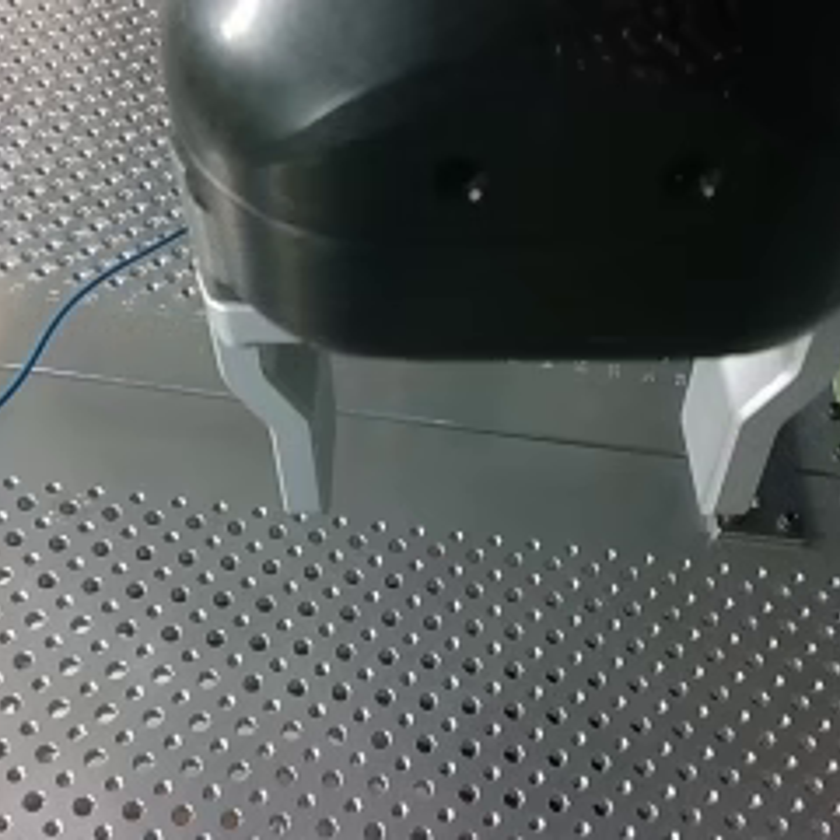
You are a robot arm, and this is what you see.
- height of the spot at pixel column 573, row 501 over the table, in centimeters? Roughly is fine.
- approx. 0 cm
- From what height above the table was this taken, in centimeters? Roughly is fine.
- approx. 46 cm
